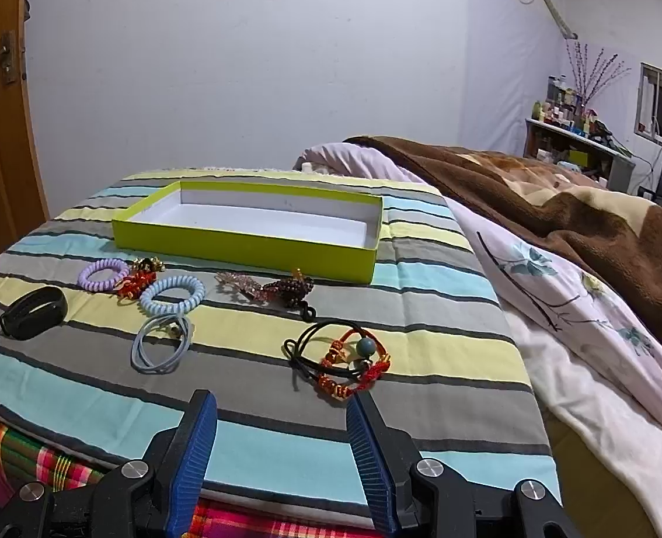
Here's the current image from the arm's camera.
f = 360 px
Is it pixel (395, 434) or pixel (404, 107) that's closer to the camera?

pixel (395, 434)

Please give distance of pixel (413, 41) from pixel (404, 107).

approx. 0.356 metres

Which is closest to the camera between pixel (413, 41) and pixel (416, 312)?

pixel (416, 312)

